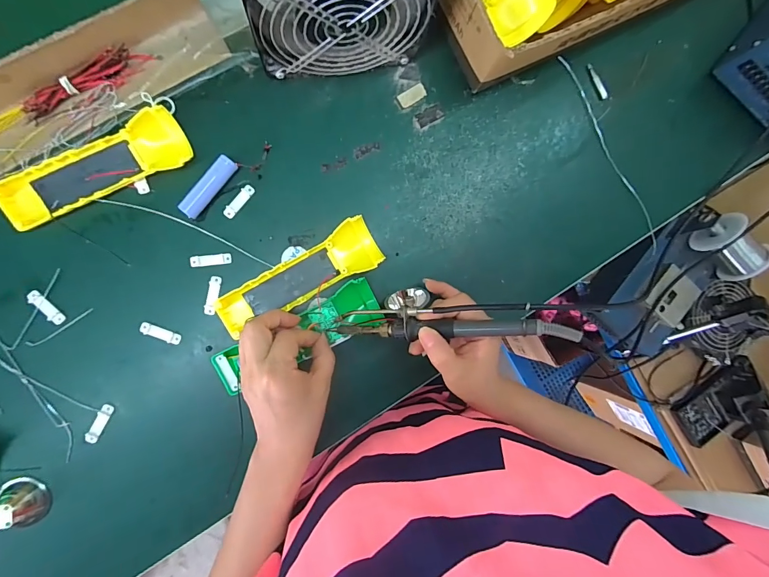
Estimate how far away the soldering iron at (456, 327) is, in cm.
32.8
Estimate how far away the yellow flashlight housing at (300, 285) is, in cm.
37.8
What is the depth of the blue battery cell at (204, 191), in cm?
36.6
